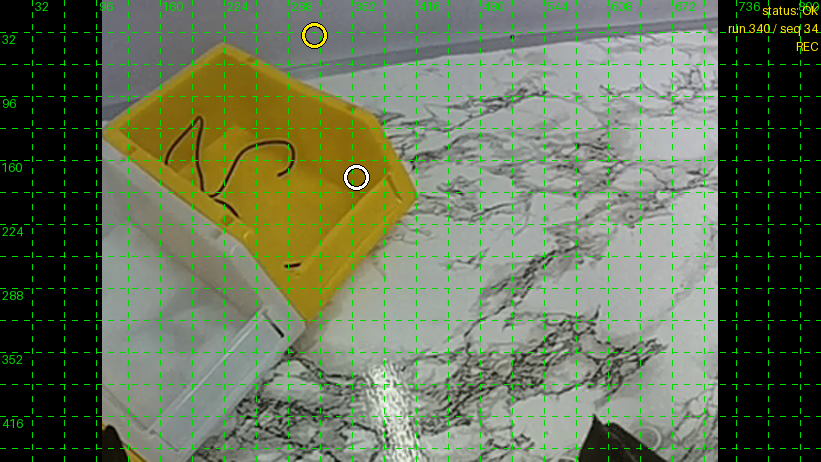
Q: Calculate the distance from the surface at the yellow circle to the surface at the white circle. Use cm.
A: My estimate is 17.3 cm.
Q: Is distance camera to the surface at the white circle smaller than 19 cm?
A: No
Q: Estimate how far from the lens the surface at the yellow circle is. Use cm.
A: Around 47.8 cm.
